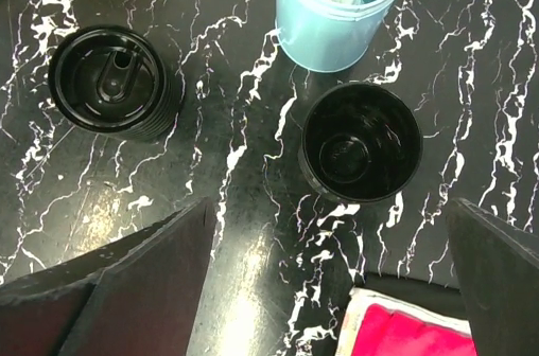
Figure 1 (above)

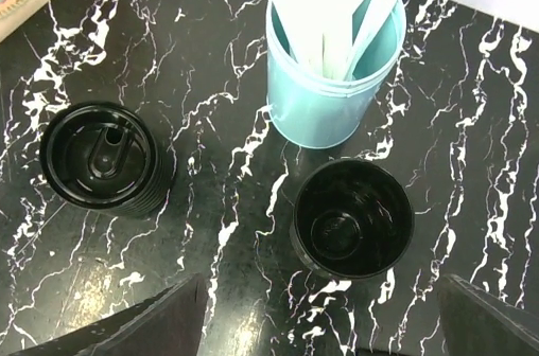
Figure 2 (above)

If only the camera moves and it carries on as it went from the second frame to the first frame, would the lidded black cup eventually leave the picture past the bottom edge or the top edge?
the top edge

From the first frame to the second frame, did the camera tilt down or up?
up

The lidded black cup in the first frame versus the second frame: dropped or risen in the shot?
risen

